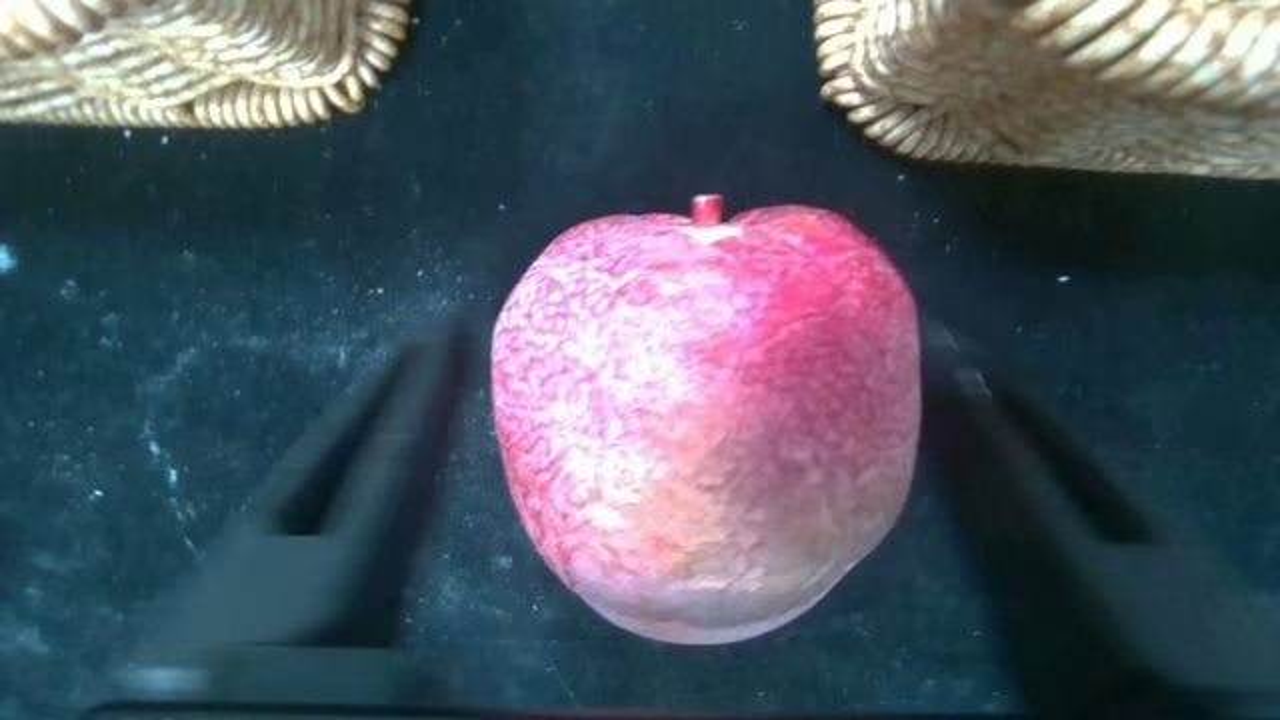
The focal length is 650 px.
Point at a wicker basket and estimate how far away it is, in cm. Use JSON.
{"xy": [1123, 87], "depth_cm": 6.4}
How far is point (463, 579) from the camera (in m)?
0.151
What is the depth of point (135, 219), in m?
0.135
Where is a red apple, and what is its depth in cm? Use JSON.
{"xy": [709, 339], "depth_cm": 8.0}
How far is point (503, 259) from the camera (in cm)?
13.4
